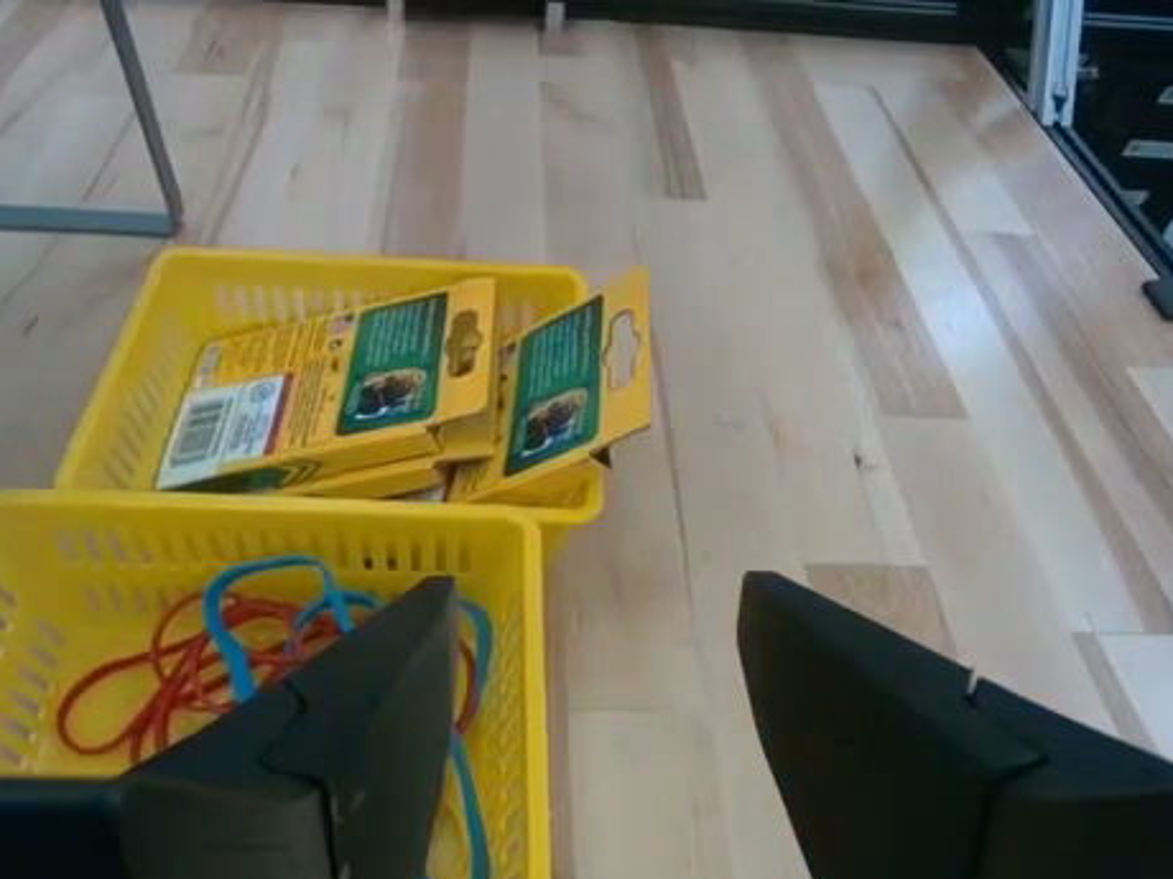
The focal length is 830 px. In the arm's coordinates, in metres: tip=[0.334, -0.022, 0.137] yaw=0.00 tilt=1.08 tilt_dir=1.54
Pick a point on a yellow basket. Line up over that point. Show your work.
Yellow basket: pixel (65, 564)
Spot straight below the gripper: (562, 835)
Offset right in the image ~ -0.139 m
Offset up in the image ~ 0.077 m
Image right, in the arm's axes = (cos(yaw), sin(yaw)) = (cos(0.00), sin(0.00)) = (1.000, 0.000)
Image up, in the arm's axes = (-sin(yaw), cos(yaw)) = (0.000, 1.000)
Move = offset right * image right + offset up * image up = -0.139 * (1.000, 0.000) + 0.077 * (0.000, 1.000) = (-0.139, 0.077) m
New position = tip + move = (0.334, -0.022) + (-0.139, 0.077) = (0.195, 0.055) m
Length of the move = sqrt((-0.139)**2 + 0.077**2) = 0.159 m
Lined up before the move (within 0.02 m)? 0.159 >= 0.02, so no
